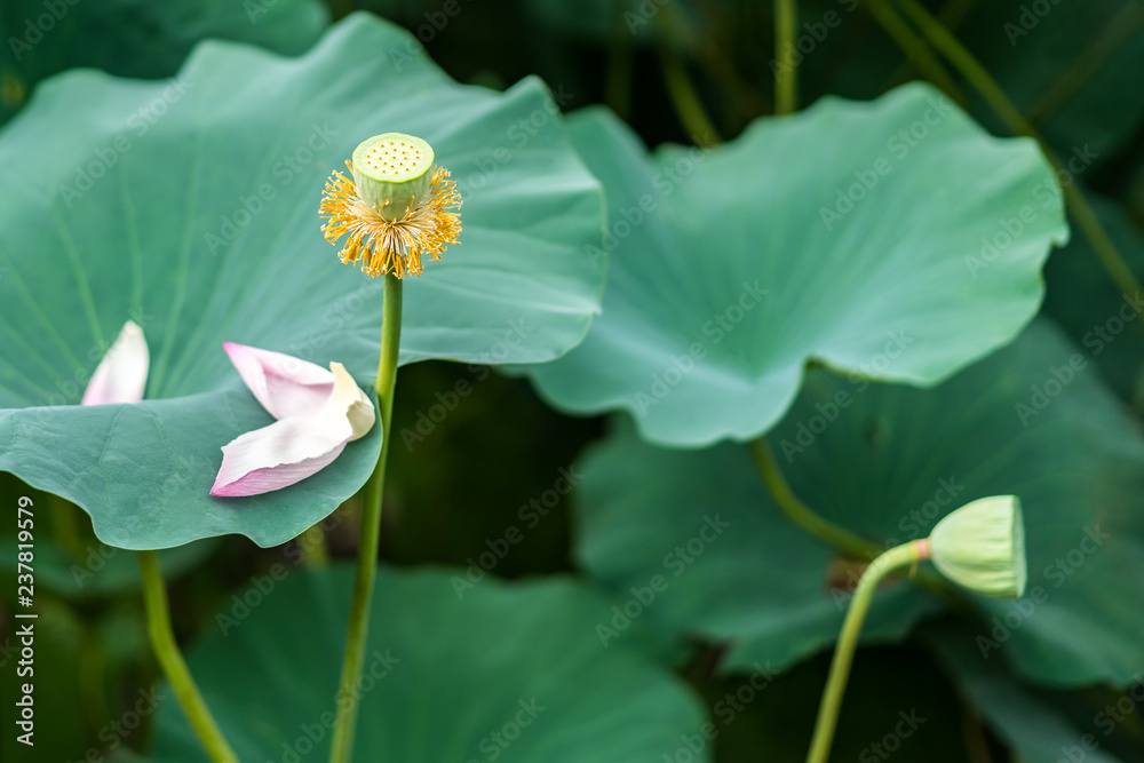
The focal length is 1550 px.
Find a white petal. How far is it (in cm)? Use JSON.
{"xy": [295, 443], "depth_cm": 75.9}
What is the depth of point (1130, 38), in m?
1.342
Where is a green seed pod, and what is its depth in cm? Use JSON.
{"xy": [983, 547], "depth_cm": 78.6}
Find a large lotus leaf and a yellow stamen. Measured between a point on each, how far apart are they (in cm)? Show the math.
Large lotus leaf: at (803, 259), depth ≈ 105.0 cm
Yellow stamen: at (389, 233), depth ≈ 72.3 cm
Gap in the image plane ≈ 24.3 cm
Depth gap = 105.0 - 72.3 = 32.7 cm
Straight-line distance = √(gap in the image plane² + depth gap²) = √(24.3² + 32.7²) = 40.7 cm
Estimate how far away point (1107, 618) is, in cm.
105.3
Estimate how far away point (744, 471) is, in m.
1.166
